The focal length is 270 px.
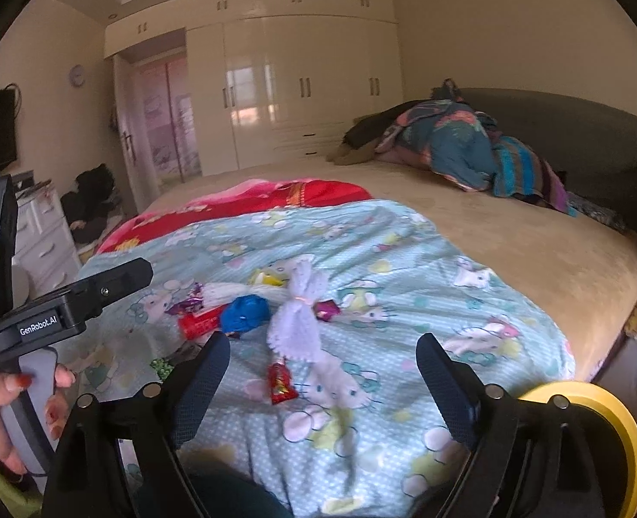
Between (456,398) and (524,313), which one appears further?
(524,313)

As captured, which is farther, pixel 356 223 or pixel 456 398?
pixel 356 223

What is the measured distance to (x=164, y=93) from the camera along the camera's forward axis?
255.2 cm

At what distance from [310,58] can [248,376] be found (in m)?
3.010

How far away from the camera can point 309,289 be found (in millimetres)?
329

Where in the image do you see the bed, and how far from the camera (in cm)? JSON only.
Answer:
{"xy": [519, 242], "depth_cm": 53.5}

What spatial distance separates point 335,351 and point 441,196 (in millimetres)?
826

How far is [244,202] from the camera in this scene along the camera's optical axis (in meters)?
0.843

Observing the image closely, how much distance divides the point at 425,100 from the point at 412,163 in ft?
1.322

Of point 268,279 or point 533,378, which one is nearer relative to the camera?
point 533,378

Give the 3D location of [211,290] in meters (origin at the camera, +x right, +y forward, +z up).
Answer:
(-0.150, 0.349, -0.044)

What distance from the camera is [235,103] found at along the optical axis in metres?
2.289

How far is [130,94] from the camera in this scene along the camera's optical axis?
2.080 metres

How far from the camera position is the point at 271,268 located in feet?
1.497

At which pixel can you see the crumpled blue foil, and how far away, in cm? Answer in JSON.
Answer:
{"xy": [245, 313], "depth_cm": 32.6}

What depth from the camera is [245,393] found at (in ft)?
0.820

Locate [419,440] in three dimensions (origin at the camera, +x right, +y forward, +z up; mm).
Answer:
(92, 186, -164)

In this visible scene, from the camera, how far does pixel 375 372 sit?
0.882ft

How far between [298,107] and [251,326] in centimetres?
273.8
